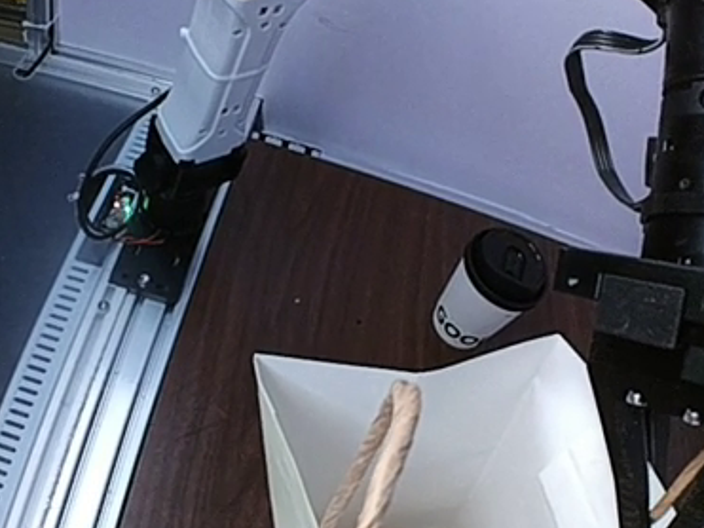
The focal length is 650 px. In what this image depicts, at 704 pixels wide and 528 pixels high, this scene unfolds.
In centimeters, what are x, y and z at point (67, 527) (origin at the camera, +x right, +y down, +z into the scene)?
(-22.7, 20.9, 45.0)

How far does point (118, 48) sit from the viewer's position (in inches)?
28.88

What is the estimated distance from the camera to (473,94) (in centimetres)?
72.5

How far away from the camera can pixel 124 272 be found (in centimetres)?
58.9

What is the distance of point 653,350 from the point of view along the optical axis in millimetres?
173

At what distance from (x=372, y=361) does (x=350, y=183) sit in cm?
22.9

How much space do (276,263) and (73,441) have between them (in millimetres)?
273

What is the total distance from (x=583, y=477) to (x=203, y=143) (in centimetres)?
38.0

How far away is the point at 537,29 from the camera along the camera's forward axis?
2.113 feet

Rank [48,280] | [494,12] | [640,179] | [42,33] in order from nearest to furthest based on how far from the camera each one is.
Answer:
[48,280]
[494,12]
[42,33]
[640,179]

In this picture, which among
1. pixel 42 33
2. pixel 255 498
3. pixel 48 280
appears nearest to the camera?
pixel 255 498

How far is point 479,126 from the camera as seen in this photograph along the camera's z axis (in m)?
0.761

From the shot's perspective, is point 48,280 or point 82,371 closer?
point 82,371

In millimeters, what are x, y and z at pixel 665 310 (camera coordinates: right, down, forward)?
(79, 11, 149)

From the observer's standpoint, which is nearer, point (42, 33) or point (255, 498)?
point (255, 498)

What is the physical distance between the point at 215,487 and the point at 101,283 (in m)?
0.221

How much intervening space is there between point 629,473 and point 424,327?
485 millimetres

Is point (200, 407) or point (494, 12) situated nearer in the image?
point (200, 407)

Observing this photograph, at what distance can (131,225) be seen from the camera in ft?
2.018

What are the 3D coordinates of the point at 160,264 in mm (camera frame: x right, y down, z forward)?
(-185, 0, 605)

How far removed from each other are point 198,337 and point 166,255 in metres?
0.090

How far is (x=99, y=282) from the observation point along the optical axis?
582mm

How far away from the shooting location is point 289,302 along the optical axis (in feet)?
2.089
